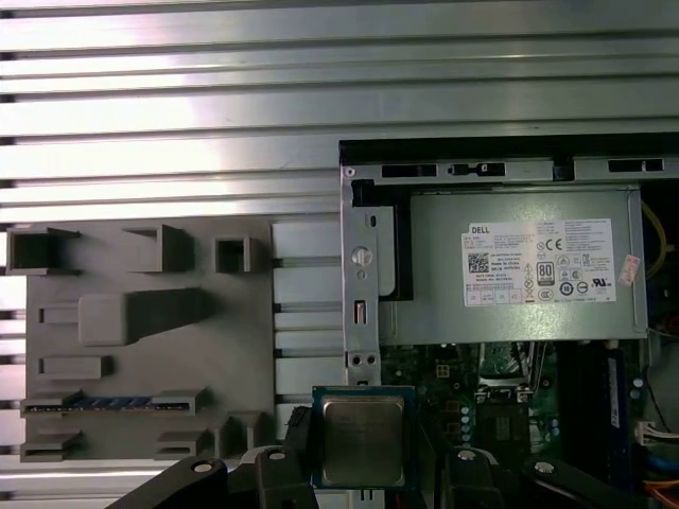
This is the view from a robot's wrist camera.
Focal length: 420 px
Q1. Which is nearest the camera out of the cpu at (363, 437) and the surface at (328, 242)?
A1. the cpu at (363, 437)

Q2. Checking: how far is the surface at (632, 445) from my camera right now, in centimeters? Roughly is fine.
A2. about 33 cm

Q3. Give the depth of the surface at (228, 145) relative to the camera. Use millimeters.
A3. about 381 mm

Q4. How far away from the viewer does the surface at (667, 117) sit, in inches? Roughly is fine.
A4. about 15 in

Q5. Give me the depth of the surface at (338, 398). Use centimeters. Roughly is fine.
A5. about 15 cm

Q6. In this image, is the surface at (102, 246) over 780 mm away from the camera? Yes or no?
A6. no

